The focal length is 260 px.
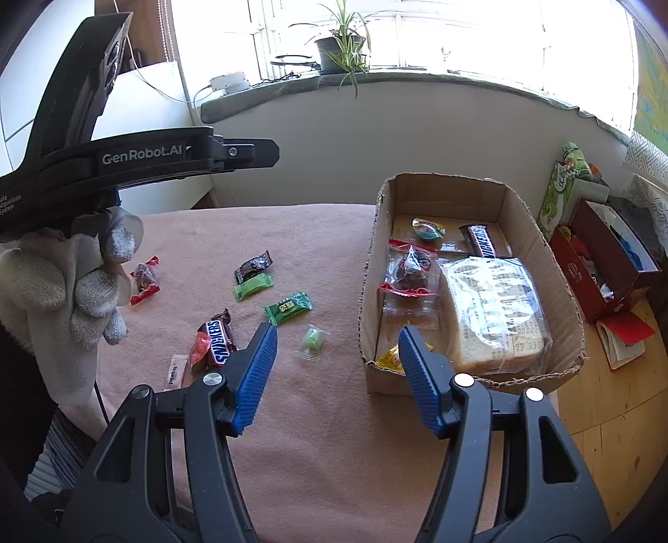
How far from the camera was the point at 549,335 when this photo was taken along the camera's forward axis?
5.54 inches

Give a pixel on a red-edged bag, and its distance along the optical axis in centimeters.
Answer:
(411, 267), 22.5 centimeters

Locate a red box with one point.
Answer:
[605, 267]

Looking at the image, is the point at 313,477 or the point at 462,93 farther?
the point at 462,93

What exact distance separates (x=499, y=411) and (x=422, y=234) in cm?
23.9

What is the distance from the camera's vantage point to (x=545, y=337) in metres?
0.141

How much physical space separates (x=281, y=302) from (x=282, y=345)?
0.047 meters

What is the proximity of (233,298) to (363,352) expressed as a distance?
189 mm

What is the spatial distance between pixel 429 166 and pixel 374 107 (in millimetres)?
231

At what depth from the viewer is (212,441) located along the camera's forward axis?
0.048 metres

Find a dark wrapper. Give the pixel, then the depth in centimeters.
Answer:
(252, 265), 30.2 centimeters

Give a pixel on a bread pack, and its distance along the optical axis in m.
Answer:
(496, 309), 0.170 m

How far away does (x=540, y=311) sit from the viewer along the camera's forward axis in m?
0.153

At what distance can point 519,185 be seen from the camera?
2.088 feet

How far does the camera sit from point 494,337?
153 mm

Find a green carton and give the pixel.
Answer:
(560, 196)

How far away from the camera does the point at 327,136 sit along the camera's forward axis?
0.675 m

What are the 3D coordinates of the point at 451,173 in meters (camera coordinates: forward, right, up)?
(0.674, 0.342, 0.267)

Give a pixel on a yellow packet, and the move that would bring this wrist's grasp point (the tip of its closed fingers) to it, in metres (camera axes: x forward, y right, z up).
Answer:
[390,359], offset (0.055, 0.041, -0.036)

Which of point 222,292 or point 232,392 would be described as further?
point 222,292

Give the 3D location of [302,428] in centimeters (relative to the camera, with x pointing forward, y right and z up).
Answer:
(16.6, -2.5, -12.5)

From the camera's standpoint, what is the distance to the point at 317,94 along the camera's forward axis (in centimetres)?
59.2

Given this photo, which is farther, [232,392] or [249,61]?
[249,61]
